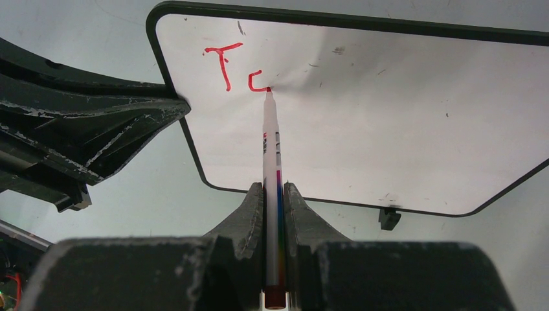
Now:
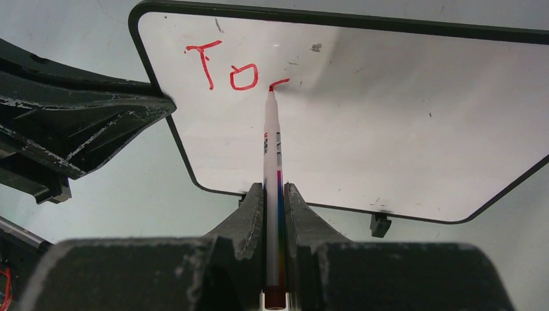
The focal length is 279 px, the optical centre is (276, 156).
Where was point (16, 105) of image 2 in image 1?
[39, 115]
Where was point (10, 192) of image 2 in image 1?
[12, 193]
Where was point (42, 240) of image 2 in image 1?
[49, 244]
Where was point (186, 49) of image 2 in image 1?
[205, 51]
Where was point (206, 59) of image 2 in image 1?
[225, 61]
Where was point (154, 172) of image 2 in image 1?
[161, 170]
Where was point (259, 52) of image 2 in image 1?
[280, 54]
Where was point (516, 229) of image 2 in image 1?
[518, 220]
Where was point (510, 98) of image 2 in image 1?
[526, 98]
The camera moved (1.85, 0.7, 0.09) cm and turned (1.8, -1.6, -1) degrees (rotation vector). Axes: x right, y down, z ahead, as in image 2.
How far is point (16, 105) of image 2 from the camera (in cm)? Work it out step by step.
In image 1: (39, 115)
Lens distortion: small
With the camera's turn undone = (39, 115) rotated by (-1.8, 1.6, 1) degrees = (54, 121)
Shift in x = 54 − 16 = 38 px
Pixels from centre = 54 − 276 = -222 px
Depth = (focal length × move right − pixels from centre × move ahead) / shift = (279 × 1.85 − (-222) × 0.09) / 38 = (516.15 − (-19.98)) / 38 = 536.13 / 38 = 14.1 cm
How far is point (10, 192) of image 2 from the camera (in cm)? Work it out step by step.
In image 1: (12, 193)
Lens distortion: small
With the camera's turn undone = (12, 193) rotated by (-1.8, 1.6, 1) degrees = (25, 196)
Shift in x = 25 − 10 = 15 px
Pixels from centre = 25 − 276 = -251 px
Depth = (focal length × move right − pixels from centre × move ahead) / shift = (279 × 1.85 − (-251) × 0.09) / 15 = (516.15 − (-22.59)) / 15 = 538.74 / 15 = 35.9 cm
